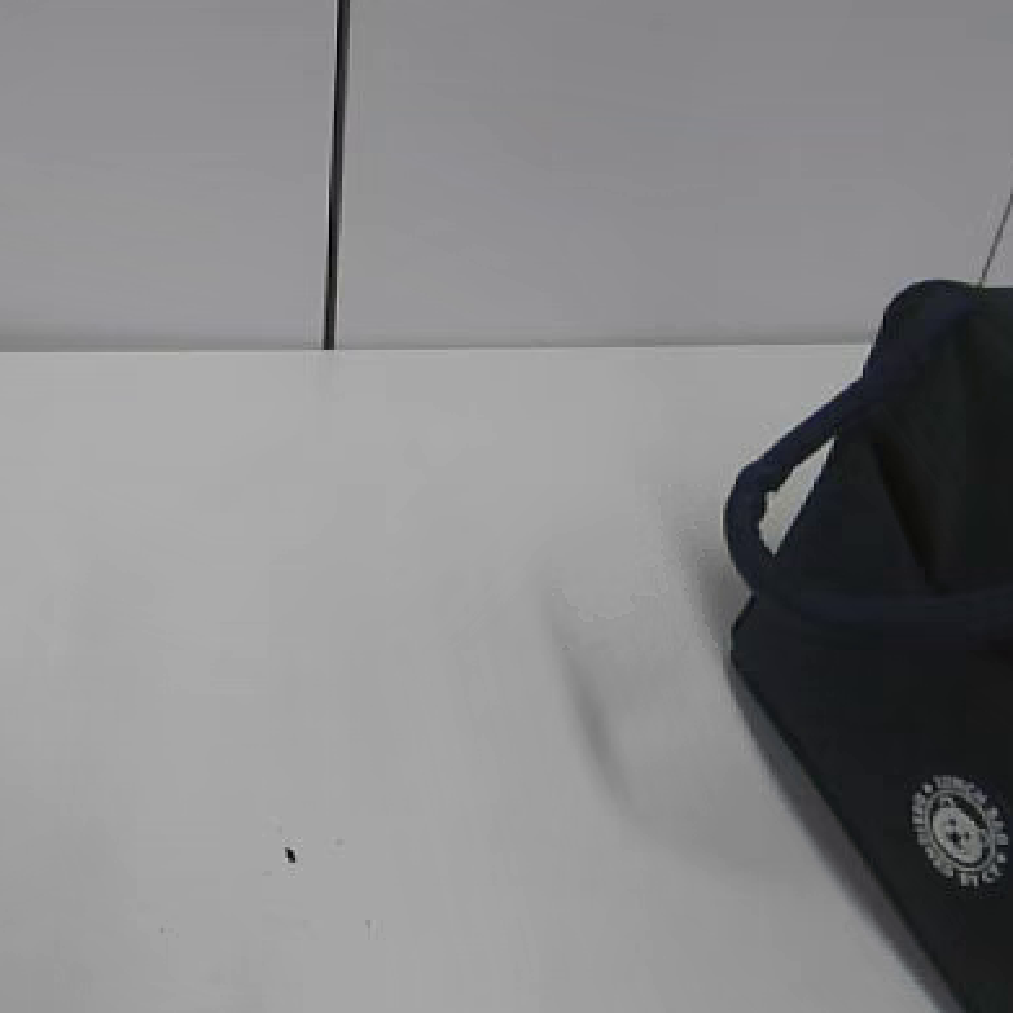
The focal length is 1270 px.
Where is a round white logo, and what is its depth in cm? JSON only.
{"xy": [957, 832], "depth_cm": 37.6}
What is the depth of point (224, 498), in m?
0.56
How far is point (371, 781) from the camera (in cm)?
44.3
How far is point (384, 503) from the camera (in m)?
0.56
